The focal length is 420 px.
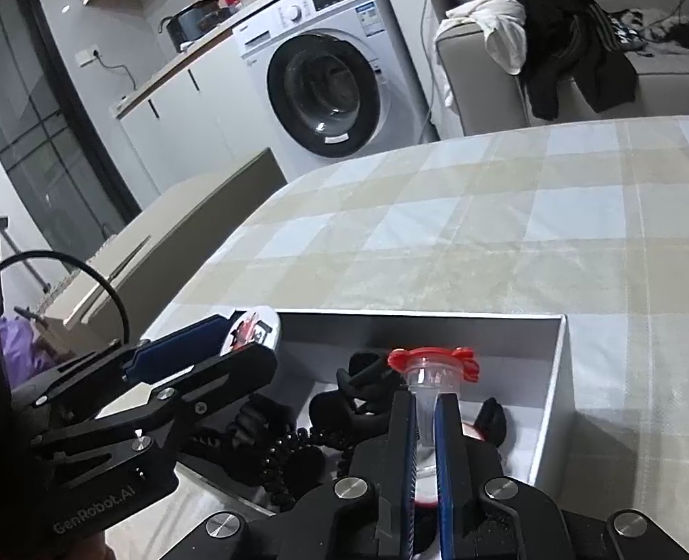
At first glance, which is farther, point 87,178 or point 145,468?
point 87,178

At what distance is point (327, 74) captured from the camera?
1.379 meters

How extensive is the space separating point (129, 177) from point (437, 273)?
8.111 ft

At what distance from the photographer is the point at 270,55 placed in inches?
52.82

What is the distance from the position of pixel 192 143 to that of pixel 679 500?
7.355 ft

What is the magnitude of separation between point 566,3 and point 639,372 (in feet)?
3.972

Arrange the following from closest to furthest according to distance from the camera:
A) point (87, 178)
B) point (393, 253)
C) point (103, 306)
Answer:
point (393, 253)
point (103, 306)
point (87, 178)

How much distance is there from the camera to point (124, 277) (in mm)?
507

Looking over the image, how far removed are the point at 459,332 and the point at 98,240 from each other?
2.480 m

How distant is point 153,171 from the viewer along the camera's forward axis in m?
2.296

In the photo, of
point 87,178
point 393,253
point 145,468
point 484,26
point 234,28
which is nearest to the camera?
point 145,468

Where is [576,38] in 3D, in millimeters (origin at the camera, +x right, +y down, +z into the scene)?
(585, -667, 856)

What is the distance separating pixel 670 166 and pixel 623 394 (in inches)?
9.55

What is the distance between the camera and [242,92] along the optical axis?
5.343ft

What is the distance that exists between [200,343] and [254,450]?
5.9 cm

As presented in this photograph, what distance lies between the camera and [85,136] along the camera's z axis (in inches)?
78.10

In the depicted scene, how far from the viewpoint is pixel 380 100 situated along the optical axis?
1.255 metres

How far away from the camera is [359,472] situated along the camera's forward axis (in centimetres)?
8.7

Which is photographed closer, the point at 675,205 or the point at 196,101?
the point at 675,205

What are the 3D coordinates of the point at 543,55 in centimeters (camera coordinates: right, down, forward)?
(48.4, -59.4, 87.3)

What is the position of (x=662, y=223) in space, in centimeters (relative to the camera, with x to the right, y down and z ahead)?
(21.6, -4.2, 22.4)

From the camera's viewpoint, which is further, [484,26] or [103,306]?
[484,26]

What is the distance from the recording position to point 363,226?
404 millimetres
